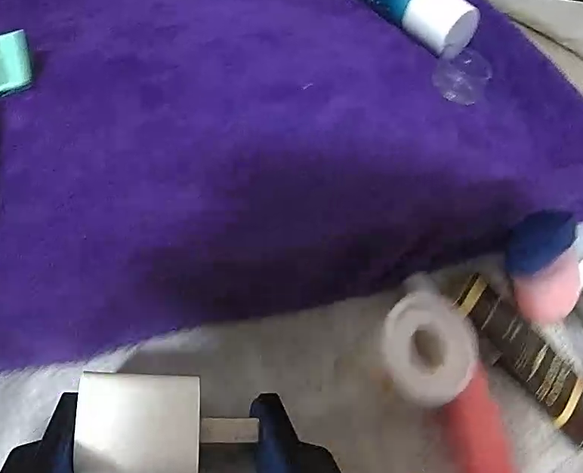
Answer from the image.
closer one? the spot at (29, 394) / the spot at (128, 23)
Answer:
the spot at (29, 394)
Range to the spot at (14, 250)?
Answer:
12.8 centimetres
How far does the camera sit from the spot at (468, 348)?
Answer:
11.6 centimetres
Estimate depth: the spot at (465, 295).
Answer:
14.9 centimetres
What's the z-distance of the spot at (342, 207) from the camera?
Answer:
16.3 centimetres
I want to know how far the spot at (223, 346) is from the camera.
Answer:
13.2 centimetres
